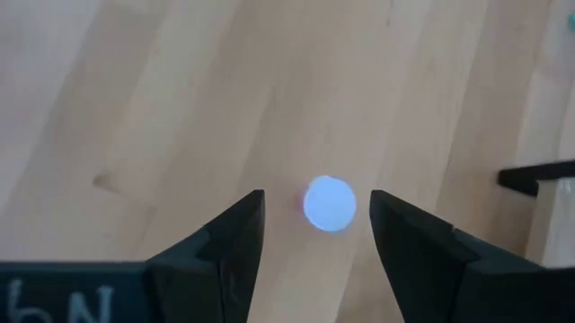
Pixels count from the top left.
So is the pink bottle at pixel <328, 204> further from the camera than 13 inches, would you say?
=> Nope.
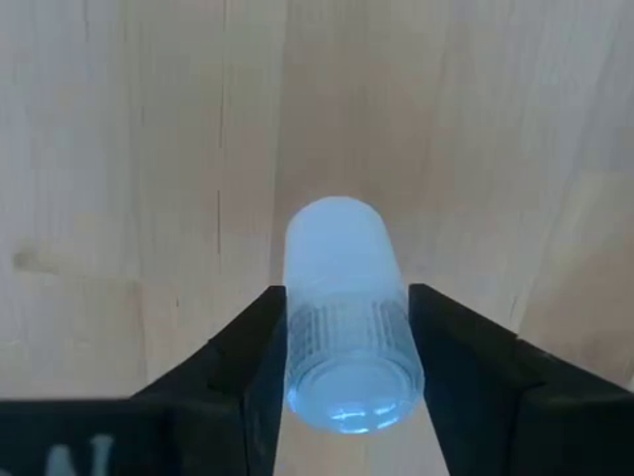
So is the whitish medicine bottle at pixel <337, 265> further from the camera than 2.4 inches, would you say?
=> Yep.
